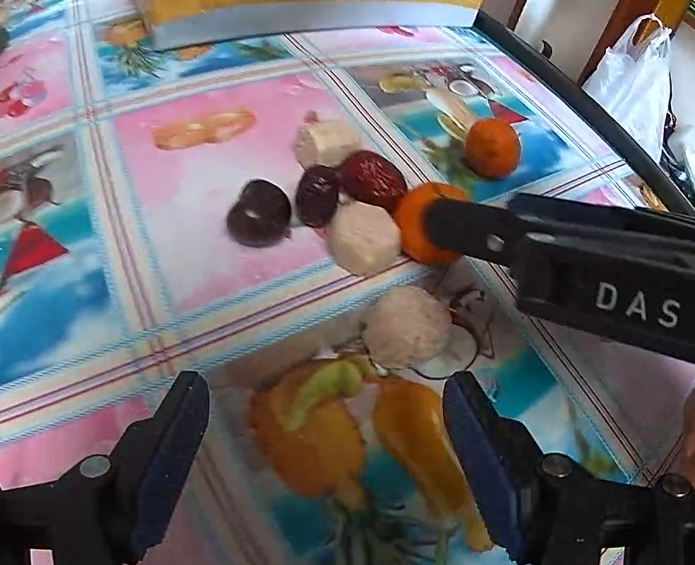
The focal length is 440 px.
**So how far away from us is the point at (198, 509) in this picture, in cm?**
11.7 cm.

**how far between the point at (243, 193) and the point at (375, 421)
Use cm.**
9.8 cm.

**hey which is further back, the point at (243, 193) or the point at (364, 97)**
The point at (364, 97).

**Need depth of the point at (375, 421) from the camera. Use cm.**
14.5 cm.

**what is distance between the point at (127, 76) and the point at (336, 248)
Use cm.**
17.7 cm.

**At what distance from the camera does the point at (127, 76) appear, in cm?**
21.8 cm.

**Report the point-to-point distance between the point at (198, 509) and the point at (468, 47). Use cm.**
36.5 cm.

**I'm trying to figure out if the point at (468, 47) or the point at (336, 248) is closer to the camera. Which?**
The point at (336, 248).

